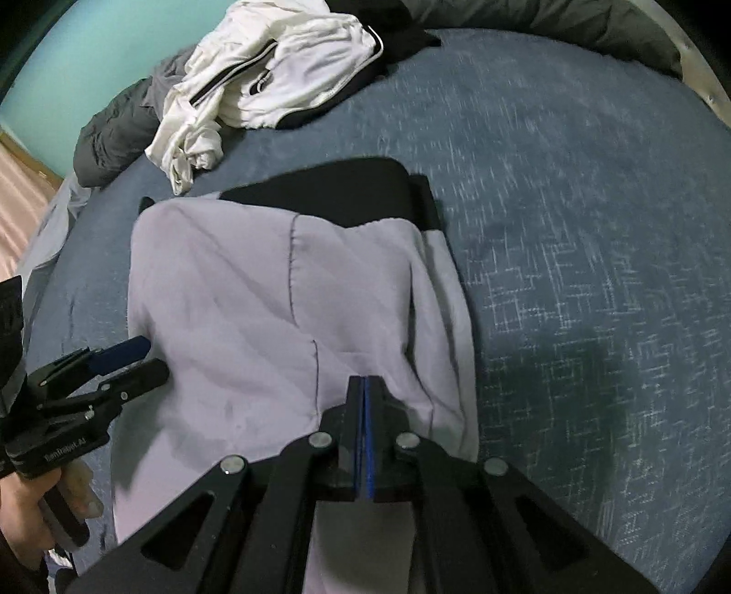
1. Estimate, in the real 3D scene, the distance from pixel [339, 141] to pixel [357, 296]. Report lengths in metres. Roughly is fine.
~0.18 metres
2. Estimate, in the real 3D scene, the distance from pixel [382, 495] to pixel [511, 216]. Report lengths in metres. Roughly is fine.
~0.16 metres
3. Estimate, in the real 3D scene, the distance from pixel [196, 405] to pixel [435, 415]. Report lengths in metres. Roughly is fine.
~0.14 metres
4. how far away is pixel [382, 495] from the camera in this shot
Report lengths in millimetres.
~69 millimetres
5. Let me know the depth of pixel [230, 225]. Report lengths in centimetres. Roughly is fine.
~15 centimetres
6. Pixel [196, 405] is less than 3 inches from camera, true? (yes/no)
No
